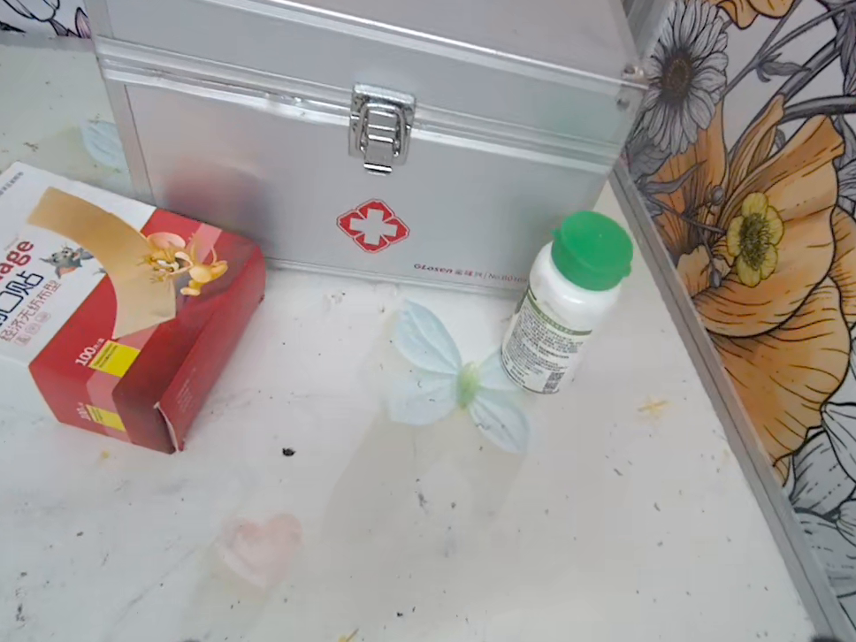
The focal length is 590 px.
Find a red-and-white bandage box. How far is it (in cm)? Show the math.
Pixel: (74, 304)
Endpoints: (20, 409), (92, 186)
Apparent size = √((92 - 20)² + (409 - 186)²) = 234 px
Real size ≈ 11.0 cm
Depth = focal length × real size / apparent size = 590 × 11.0 / 234 = 27.7 cm
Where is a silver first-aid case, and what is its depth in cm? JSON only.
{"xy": [363, 46], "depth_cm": 26.7}
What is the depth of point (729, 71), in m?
0.482
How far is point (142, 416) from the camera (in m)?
0.268
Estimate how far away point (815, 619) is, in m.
0.347
